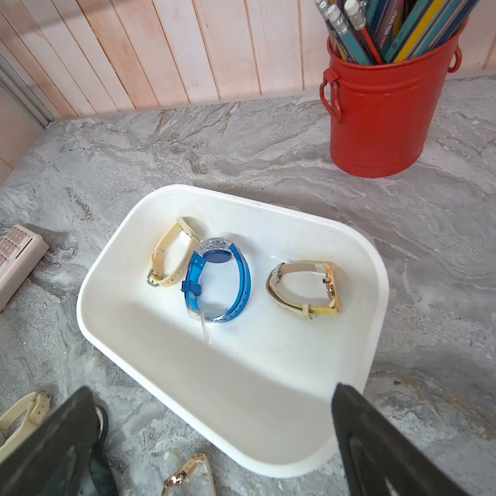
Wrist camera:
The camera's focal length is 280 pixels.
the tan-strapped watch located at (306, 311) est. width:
0.061 metres.
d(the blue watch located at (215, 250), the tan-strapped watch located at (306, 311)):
0.102 metres.
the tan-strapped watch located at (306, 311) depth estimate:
0.236 metres.
